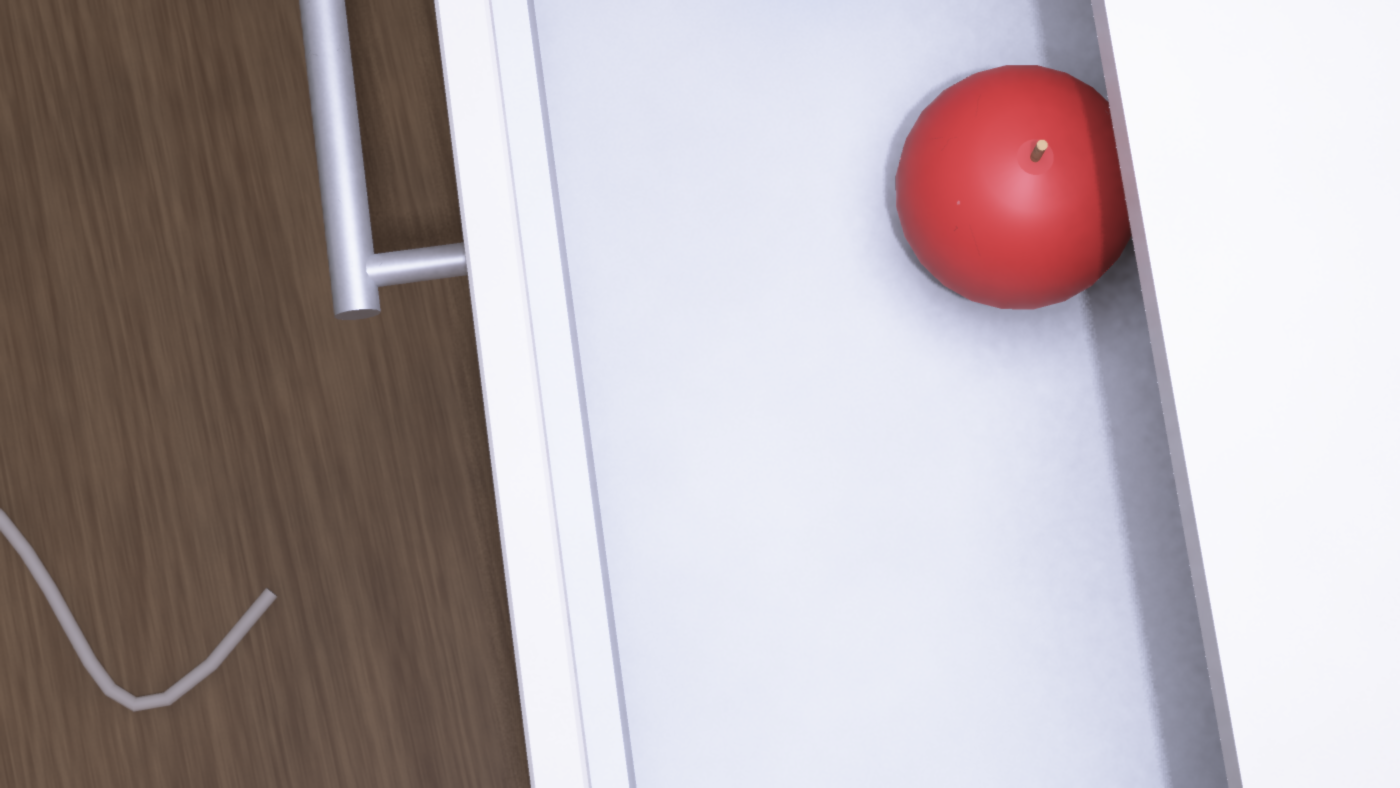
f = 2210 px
Query: If I'm looking through this camera, how far away is the surface at (1263, 699) in cm?
Result: The camera is 45.2 centimetres from the surface at (1263, 699).
Query: How far away from the viewer does the surface at (129, 696) sit in cm?
Result: 86.0 centimetres or so.
Query: From where the camera stands, is the surface at (254, 612) or the surface at (1185, 481) closer?
Result: The surface at (1185, 481) sits closer.
Query: Quick one: depth of the surface at (1353, 652) in cm?
Result: About 45.4 centimetres from the camera.
Query: I want to know how far the surface at (1204, 694) is from the camera. In cm, please.
Result: That's 55.0 centimetres.
Query: If I'm looking through this camera, how far away is the surface at (501, 599) in cm?
Result: It's roughly 87.2 centimetres from the lens.
